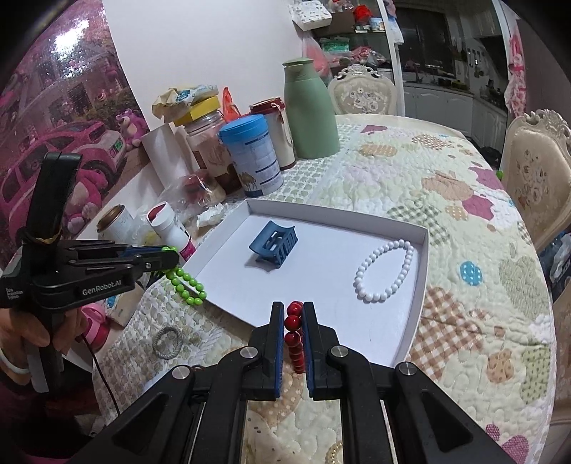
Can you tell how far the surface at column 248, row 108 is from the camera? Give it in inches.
It's about 28.7in away.
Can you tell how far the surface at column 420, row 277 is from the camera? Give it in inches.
It's about 9.5in away.
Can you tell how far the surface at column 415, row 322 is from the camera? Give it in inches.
It's about 7.6in away.
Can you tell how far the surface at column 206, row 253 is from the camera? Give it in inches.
It's about 14.6in away.
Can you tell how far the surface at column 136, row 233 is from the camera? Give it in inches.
It's about 15.0in away.
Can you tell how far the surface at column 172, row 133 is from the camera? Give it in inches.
It's about 17.0in away.
